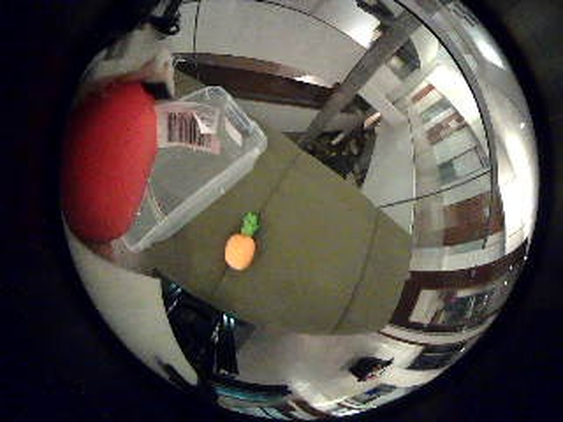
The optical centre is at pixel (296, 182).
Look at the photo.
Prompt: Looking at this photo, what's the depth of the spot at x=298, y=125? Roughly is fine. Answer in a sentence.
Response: From where the picture was taken, the spot at x=298, y=125 is about 5.43 m away.

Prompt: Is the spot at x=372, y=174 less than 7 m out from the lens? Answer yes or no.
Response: yes

